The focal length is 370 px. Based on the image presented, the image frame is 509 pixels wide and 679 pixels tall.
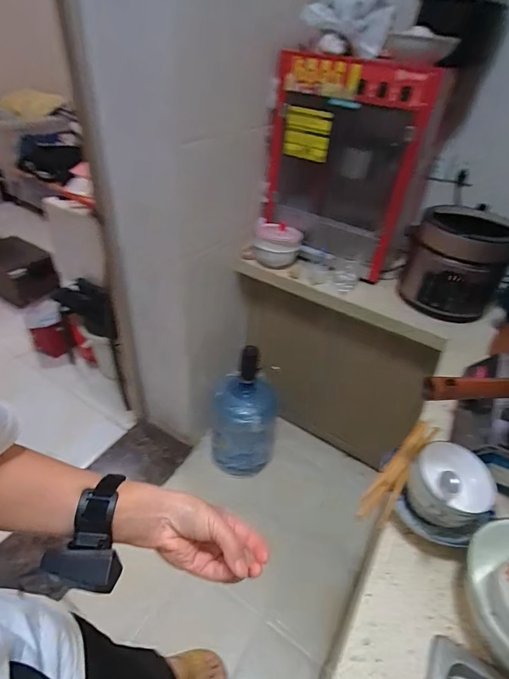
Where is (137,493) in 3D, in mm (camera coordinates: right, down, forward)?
(-121, 160, 384)

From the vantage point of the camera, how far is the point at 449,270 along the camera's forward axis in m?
0.99

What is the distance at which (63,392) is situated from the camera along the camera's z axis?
1.88 meters

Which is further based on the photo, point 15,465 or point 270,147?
point 270,147

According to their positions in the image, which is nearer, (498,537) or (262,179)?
(498,537)

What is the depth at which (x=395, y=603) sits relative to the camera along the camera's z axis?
53.5 centimetres

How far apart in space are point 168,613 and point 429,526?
1.02 m

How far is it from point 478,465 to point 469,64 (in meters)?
0.91

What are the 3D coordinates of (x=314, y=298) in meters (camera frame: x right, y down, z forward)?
(0.192, -0.134, 1.201)

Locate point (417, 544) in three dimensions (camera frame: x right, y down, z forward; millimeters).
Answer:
(262, 329, 597)

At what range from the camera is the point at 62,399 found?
6.138 feet

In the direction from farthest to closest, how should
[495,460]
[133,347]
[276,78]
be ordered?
[133,347]
[276,78]
[495,460]

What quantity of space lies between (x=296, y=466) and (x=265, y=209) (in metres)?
1.07

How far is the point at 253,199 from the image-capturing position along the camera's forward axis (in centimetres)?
130.9

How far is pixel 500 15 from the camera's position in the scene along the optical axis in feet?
2.54

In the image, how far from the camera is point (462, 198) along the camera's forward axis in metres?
1.29

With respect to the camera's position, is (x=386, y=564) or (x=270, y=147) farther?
(x=270, y=147)

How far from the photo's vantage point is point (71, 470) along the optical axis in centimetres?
39.3

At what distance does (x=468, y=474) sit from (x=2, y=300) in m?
2.73

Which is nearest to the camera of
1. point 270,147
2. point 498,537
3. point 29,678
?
point 29,678

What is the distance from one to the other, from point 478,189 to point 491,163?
8.5 cm

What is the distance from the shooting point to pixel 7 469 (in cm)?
36.4

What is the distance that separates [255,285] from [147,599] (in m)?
1.12
